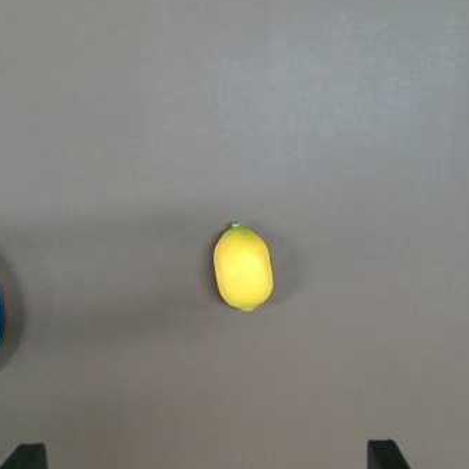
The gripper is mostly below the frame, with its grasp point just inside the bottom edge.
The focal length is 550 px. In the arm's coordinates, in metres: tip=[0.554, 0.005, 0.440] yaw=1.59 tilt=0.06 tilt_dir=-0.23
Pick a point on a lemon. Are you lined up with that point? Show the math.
Lemon: pixel (243, 268)
Spot straight below the gripper: (236, 240)
Offset right in the picture: about 0.007 m
Offset up in the picture: about -0.028 m
Picture right, in the arm's axes = (cos(yaw), sin(yaw)) = (cos(1.59), sin(1.59)) = (-0.019, 1.000)
Picture up, in the arm's axes = (-sin(yaw), cos(yaw)) = (-1.000, -0.019)
Move = offset right * picture right + offset up * picture up = 0.007 * (-0.019, 1.000) + (-0.028) * (-1.000, -0.019) = (0.028, 0.008) m
Target = tip + move = (0.554, 0.005) + (0.028, 0.008) = (0.582, 0.013) m
Length of the move = sqrt(0.028^2 + 0.008^2) = 0.029 m
Lined up (within 0.02 m)? 0.029 >= 0.02, so no
